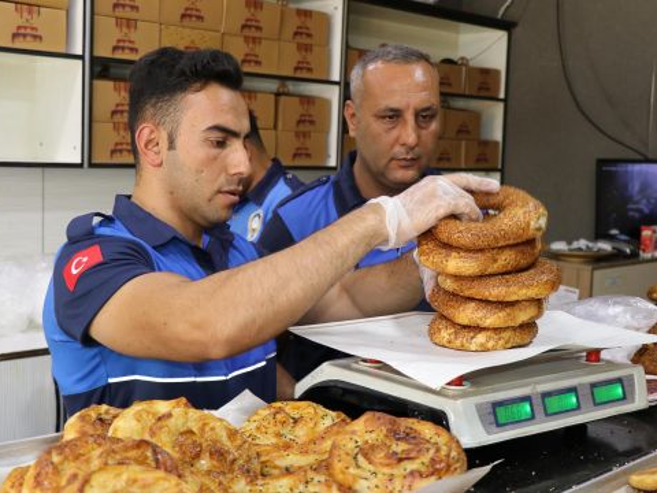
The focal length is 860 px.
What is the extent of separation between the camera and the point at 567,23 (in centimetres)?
535

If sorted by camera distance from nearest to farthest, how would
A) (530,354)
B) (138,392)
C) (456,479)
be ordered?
1. (456,479)
2. (530,354)
3. (138,392)

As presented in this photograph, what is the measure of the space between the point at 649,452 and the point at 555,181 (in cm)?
429

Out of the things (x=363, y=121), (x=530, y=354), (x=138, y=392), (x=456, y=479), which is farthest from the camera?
(x=363, y=121)

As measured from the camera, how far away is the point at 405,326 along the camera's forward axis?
164 cm

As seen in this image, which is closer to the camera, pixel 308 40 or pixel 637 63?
pixel 308 40

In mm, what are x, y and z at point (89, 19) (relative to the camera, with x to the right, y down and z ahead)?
(-950, -902, 3463)

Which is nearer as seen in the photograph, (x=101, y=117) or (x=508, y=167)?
(x=101, y=117)

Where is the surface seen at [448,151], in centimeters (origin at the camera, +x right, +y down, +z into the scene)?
(72, -57, 511)

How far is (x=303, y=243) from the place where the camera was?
4.84 feet

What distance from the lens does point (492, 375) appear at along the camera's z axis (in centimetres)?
138

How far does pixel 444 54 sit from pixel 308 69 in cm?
170

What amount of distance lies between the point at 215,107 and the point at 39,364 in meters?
1.77

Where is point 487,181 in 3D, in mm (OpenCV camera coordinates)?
(315, -128, 1678)

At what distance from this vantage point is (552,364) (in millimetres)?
1465

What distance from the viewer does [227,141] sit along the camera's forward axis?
5.70 feet

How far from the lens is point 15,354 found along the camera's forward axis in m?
3.06

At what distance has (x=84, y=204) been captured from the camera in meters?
3.94

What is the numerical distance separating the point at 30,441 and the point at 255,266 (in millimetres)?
431

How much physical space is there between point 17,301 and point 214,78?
1.83m

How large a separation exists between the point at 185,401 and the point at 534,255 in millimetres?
719

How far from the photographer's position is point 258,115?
4084 millimetres

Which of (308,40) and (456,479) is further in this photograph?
(308,40)
